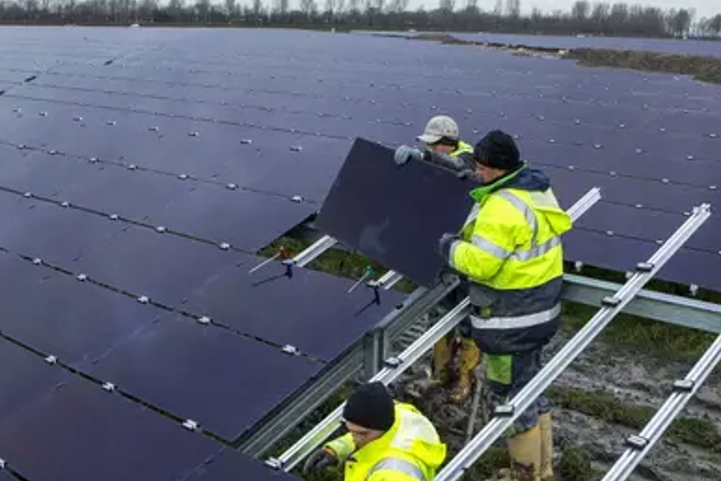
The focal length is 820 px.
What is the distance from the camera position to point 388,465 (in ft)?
13.6

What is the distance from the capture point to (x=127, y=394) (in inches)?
211

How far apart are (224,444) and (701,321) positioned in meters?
3.23

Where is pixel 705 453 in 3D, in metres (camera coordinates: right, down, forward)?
(3.03, 1.88, 7.19)

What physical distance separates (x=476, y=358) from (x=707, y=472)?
217 cm

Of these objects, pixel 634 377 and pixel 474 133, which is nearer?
pixel 634 377

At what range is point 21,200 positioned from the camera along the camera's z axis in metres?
9.20

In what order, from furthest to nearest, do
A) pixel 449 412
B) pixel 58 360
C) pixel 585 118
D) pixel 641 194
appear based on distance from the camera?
1. pixel 585 118
2. pixel 641 194
3. pixel 449 412
4. pixel 58 360

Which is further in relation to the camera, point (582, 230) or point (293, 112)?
point (293, 112)

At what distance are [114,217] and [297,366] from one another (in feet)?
12.9

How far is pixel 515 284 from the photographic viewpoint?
5510 mm

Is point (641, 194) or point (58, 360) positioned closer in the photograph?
point (58, 360)

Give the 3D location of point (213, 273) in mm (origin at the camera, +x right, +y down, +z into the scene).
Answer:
(-1178, 259, 6570)

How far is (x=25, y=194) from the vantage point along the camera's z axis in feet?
30.7

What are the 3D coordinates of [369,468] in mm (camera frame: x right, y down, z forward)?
(49, 1172, 4230)

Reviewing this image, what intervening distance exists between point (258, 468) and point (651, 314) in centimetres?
300

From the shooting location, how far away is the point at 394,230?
20.6 feet

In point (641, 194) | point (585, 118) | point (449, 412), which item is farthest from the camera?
point (585, 118)

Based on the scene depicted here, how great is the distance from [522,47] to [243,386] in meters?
37.5

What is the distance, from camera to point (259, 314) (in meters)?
5.80

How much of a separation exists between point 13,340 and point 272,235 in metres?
2.27

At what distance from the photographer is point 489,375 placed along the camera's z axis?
19.5ft

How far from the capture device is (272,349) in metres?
5.35
